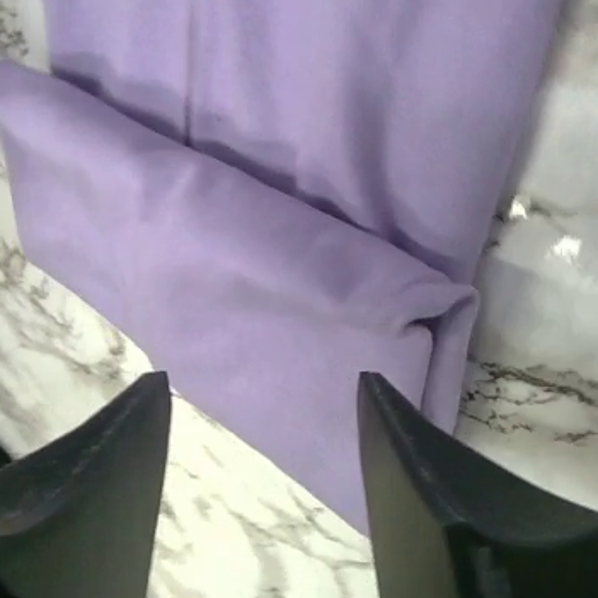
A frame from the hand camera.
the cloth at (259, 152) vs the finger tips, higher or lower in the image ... Higher.
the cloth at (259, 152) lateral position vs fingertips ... 0.3 cm left.
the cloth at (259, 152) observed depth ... 22.7 cm.
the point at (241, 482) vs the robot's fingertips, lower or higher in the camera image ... Lower.
